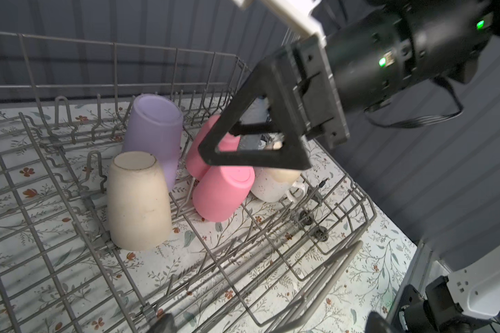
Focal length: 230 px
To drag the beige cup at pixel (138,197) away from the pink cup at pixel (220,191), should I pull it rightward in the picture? no
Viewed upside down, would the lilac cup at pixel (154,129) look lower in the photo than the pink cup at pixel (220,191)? yes
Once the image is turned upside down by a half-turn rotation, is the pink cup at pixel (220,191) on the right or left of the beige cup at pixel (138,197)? left
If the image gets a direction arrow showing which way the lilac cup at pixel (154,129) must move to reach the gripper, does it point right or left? right
